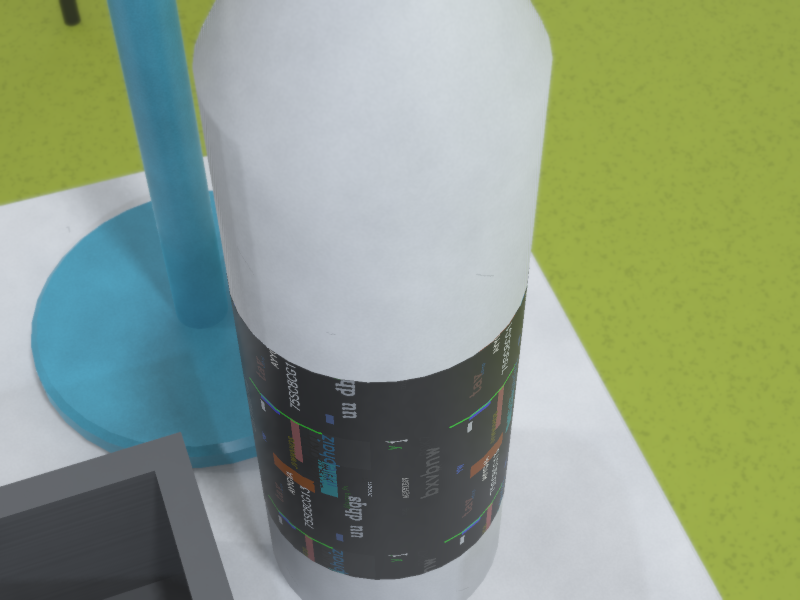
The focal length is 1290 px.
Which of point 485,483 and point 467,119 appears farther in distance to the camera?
point 485,483

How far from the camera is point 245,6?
0.949 feet

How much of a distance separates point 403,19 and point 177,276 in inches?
10.25

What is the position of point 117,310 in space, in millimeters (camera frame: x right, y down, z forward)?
(-119, 4, 546)

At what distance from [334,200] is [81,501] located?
0.180 m

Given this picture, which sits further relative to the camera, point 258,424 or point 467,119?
point 258,424

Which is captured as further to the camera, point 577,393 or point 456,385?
point 577,393

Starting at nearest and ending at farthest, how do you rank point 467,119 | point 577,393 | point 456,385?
point 467,119 → point 456,385 → point 577,393

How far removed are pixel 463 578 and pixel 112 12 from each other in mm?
228

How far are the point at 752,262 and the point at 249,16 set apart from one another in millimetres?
1624

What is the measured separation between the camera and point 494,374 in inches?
14.69

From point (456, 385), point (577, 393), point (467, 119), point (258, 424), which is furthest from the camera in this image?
point (577, 393)

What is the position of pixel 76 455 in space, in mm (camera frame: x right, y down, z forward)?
(-129, 62, 517)

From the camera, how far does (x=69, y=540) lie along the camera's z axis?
0.438 meters

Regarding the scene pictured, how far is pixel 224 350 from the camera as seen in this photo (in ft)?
1.748

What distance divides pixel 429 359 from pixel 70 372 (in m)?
0.230

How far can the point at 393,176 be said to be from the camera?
289 millimetres

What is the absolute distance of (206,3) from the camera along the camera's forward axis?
2195 mm

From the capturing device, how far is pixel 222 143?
30.4 centimetres

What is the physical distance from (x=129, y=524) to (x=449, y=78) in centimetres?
22.8

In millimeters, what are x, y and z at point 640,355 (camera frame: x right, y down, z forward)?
(320, 74, 1721)

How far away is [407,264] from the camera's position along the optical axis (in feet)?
1.026

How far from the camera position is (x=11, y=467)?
51.4 cm
